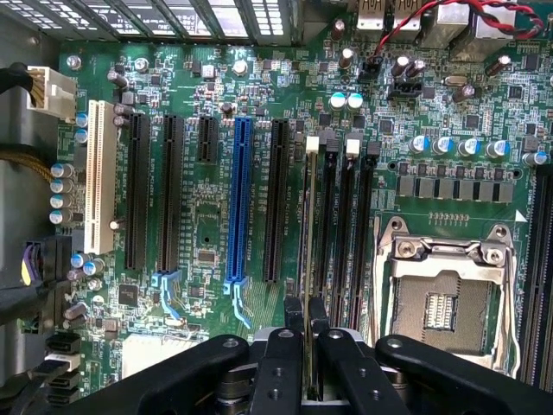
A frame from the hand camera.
Looking through the camera, the green motherboard at (207,234) is about 19.8 cm away.
The straight-line distance between the spot at pixel (155,349) and the green motherboard at (207,234) is 7.4 cm.
Along the camera's viewing axis, the open CPU socket at (446,298) is 18.5 cm out.
